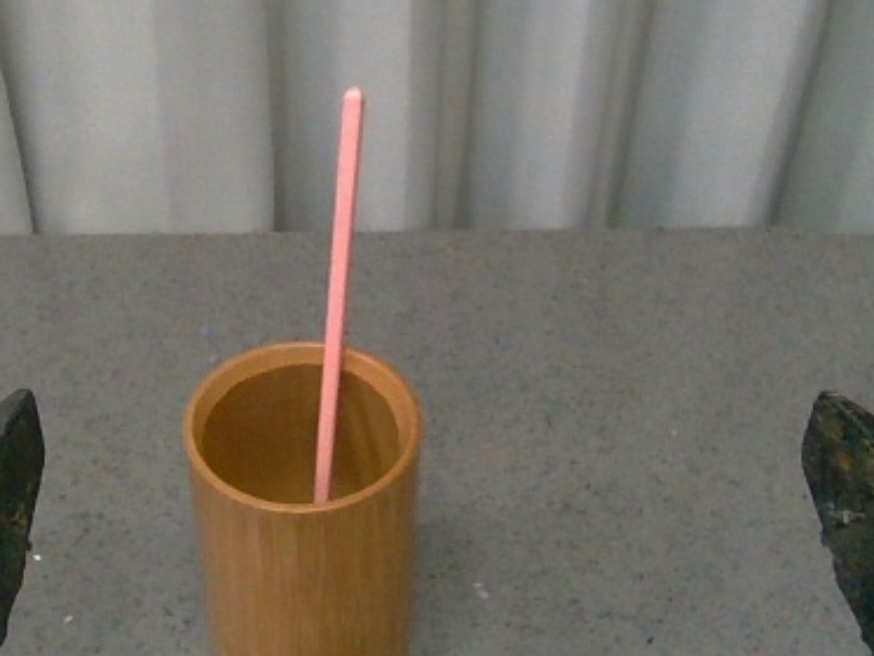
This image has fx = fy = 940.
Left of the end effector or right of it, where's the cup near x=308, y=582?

left

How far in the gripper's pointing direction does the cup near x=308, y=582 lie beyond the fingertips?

12.2 cm

